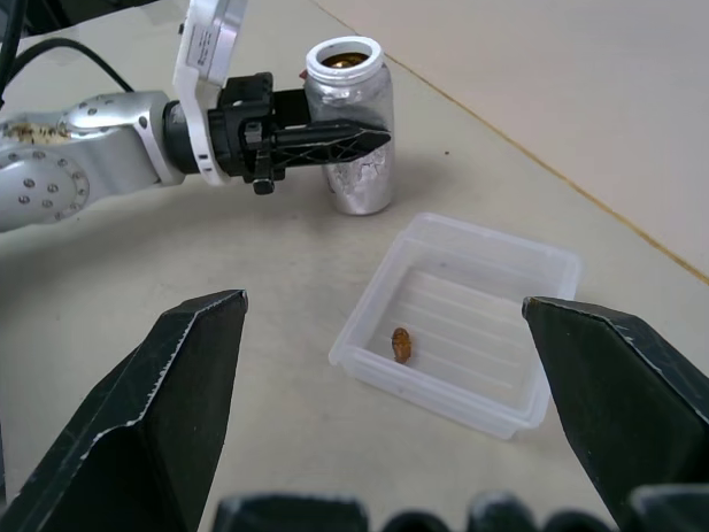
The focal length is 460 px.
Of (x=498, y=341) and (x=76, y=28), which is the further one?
(x=76, y=28)

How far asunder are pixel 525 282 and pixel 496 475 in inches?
4.48

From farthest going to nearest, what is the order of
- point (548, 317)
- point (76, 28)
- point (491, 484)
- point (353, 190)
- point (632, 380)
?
point (76, 28) → point (353, 190) → point (491, 484) → point (548, 317) → point (632, 380)

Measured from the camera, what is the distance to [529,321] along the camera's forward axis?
10.3 cm

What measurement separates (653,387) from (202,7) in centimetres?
26.5

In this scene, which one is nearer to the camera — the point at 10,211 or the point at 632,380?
the point at 632,380

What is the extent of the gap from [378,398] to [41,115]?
0.259 metres

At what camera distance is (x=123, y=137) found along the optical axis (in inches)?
10.35

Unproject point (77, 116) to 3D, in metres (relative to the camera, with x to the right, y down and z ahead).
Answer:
(-0.165, -0.089, 0.265)

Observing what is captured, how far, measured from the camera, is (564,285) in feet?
0.853

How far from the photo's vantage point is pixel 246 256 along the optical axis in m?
0.303

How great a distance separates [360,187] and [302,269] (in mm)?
66

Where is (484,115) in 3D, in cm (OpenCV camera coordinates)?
(10.9, -12.7, 38.1)

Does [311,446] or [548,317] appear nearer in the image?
[548,317]

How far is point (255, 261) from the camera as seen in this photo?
30.1cm

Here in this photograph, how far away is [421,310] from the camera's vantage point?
0.872 feet

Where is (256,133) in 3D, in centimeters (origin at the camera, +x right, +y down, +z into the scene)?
(-5.7, -7.7, 26.2)

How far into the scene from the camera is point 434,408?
228 mm

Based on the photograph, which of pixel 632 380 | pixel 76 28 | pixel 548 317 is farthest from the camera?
pixel 76 28

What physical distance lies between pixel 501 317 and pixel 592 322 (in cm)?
18.7

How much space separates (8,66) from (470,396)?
0.340 m

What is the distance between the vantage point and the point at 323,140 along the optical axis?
0.267 m

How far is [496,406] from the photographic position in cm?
21.8
